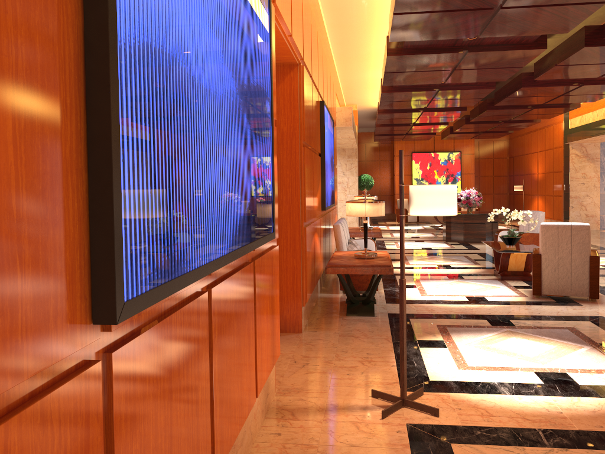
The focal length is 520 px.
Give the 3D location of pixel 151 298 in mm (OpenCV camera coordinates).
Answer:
(-381, 232, 1321)

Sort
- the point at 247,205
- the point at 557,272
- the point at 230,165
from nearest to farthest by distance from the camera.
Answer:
the point at 230,165
the point at 247,205
the point at 557,272

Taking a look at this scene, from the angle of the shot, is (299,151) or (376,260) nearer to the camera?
(299,151)

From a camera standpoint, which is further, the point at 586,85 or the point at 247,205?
the point at 586,85

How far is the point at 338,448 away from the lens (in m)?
2.86

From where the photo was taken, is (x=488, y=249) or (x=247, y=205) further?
(x=488, y=249)

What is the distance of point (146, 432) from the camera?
142 centimetres

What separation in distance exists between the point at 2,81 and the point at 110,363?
2.25 feet

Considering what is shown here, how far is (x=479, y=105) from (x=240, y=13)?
12.5 m

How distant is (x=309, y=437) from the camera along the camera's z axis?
2.99 meters

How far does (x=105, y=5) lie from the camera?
112 cm

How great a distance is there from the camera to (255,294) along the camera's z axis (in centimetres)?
283

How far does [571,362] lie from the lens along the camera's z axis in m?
4.19

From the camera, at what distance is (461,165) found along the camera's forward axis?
21384mm

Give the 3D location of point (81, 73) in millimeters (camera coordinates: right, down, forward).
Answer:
(-471, -282, 1116)

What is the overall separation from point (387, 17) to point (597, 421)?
6.89m

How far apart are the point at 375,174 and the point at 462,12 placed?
18529mm

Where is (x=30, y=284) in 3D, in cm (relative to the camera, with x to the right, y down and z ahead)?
(-49, 14, 94)

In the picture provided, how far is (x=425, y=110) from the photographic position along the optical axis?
12993 millimetres

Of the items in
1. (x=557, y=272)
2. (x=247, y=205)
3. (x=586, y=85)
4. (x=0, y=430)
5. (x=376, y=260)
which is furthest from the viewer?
(x=586, y=85)

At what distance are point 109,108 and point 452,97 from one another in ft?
34.7

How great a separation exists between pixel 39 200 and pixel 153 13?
64 cm

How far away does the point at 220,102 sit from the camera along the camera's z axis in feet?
6.54
